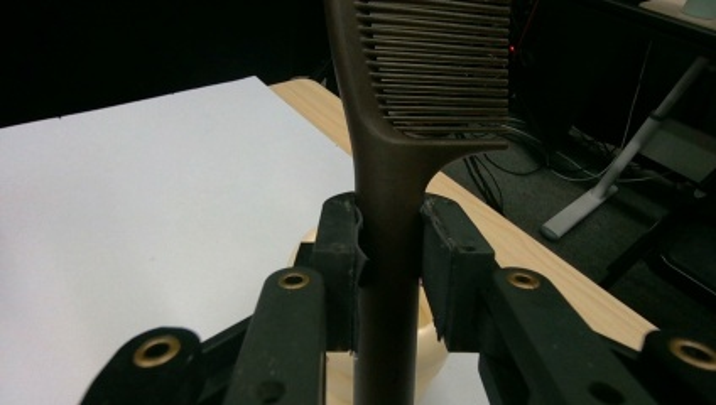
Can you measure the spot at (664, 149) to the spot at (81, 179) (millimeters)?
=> 1582 mm
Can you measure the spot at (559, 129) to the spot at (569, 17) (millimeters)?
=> 426 mm
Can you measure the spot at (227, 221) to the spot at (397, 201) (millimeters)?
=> 276 mm
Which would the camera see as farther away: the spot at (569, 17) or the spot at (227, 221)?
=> the spot at (569, 17)
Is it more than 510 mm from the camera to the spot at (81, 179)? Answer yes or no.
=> no
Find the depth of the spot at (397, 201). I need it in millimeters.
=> 91 mm
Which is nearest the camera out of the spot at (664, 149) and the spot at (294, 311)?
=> the spot at (294, 311)
